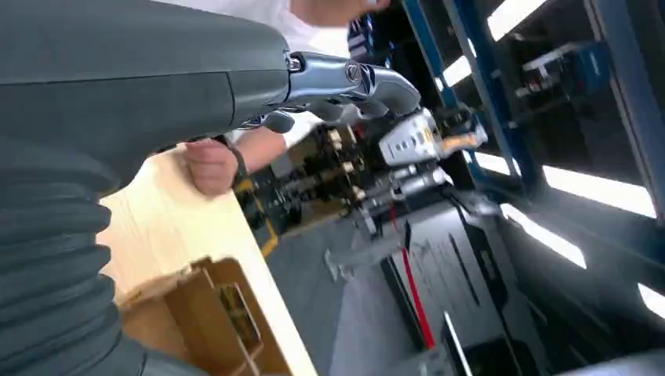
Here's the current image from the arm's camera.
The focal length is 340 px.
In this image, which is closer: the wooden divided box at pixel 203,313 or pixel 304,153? the wooden divided box at pixel 203,313
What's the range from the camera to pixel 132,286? 35.3 centimetres
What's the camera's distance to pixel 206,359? 32.6 centimetres
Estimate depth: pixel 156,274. 39.4 centimetres
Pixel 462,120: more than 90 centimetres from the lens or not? yes
